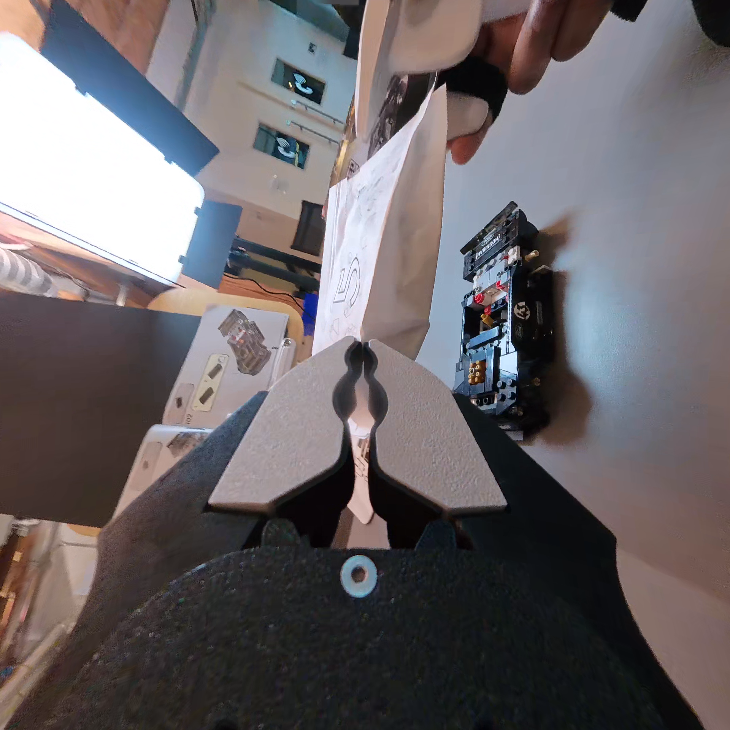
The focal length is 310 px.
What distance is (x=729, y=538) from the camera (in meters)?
0.11

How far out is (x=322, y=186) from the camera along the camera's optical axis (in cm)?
488.4

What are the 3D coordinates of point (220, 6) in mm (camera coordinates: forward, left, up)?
(4457, 2100, 5220)

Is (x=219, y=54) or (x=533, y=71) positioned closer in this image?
(x=533, y=71)

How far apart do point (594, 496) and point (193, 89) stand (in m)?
6.24

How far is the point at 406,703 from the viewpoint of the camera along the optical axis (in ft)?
0.12

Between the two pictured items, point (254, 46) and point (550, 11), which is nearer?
point (550, 11)

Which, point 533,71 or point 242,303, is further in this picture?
point 242,303

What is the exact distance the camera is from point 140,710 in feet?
0.12

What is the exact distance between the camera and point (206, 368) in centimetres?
42.3

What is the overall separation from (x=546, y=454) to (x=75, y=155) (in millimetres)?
665

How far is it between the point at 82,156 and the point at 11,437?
1.291ft

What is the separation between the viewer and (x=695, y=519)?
0.388ft

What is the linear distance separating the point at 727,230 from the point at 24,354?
69.8 cm

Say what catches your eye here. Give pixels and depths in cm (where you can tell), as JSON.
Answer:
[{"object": "half-built black lego car", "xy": [502, 320]}, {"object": "white paper bag", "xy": [379, 253], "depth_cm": 13.1}]

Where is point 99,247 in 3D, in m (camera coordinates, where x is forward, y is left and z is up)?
(0.462, 0.400, 0.177)

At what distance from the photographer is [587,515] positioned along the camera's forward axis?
0.06 metres

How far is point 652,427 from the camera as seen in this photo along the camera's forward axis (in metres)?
0.14
